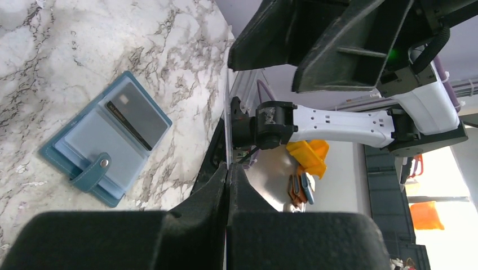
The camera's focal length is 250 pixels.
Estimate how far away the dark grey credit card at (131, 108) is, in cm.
33.9
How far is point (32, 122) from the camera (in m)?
0.24
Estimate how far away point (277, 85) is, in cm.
80.2
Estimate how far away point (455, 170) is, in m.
2.17
